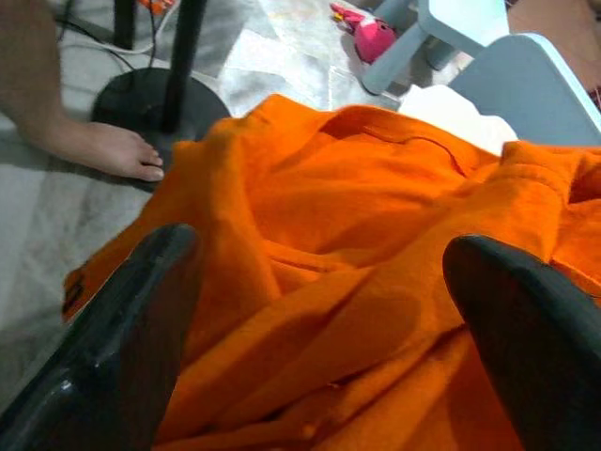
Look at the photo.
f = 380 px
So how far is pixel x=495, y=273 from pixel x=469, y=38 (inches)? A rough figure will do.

43 inches

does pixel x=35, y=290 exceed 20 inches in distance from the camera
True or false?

True

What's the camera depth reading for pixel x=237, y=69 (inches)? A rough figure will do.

39 inches

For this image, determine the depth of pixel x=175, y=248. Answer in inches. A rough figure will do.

3 inches

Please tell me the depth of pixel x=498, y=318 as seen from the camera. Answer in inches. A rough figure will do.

3 inches

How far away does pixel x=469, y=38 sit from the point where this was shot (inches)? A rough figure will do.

38 inches

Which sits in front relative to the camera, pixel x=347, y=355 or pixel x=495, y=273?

Pixel x=495, y=273

